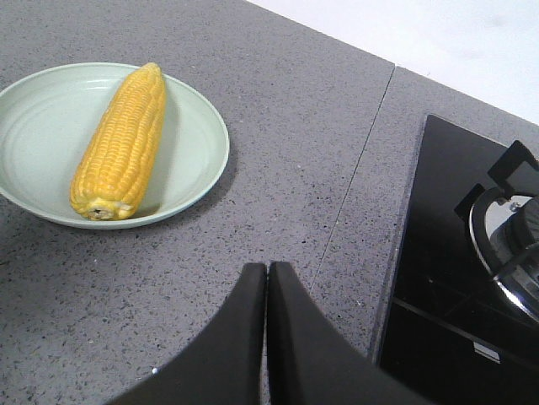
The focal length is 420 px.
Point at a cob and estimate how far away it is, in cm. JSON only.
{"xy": [109, 183], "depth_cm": 28.9}
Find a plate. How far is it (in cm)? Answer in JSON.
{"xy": [53, 109], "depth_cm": 37.6}
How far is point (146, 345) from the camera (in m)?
0.271
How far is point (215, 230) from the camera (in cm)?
34.2
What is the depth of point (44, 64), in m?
0.429
